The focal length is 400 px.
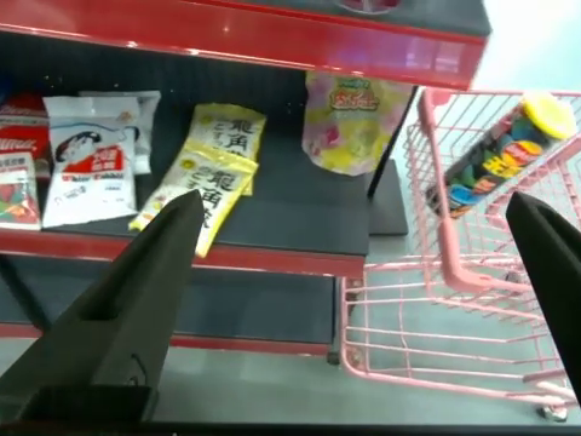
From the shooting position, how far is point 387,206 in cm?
125.9

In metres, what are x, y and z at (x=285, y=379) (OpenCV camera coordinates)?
(-0.011, 0.413, 1.021)

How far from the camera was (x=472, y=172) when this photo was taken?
0.501m

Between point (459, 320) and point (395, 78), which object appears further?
point (459, 320)

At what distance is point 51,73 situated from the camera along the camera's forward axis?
2.428 feet

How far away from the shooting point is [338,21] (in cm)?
28.5

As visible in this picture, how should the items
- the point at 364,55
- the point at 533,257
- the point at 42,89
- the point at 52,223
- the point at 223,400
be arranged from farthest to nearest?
the point at 223,400 > the point at 42,89 > the point at 52,223 > the point at 364,55 > the point at 533,257

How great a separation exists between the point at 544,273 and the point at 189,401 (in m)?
1.028

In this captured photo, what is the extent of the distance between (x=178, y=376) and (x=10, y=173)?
601 mm

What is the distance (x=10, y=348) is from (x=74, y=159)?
0.618 m

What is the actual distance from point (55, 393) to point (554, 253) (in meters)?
0.108

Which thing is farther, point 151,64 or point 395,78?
point 151,64

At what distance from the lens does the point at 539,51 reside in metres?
1.912

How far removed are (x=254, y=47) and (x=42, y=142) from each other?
0.514m

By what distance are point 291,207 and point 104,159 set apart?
30.5 centimetres

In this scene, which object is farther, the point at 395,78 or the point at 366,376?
the point at 366,376

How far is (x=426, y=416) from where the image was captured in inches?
39.91

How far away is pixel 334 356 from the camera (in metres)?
0.987

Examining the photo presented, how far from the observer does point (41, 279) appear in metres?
0.993

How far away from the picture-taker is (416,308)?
113.5cm

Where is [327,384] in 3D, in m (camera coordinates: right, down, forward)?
(0.098, 0.431, 1.025)

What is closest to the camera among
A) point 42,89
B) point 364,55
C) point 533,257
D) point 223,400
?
point 533,257

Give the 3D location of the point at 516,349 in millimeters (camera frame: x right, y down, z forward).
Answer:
(656, 382, 1102)
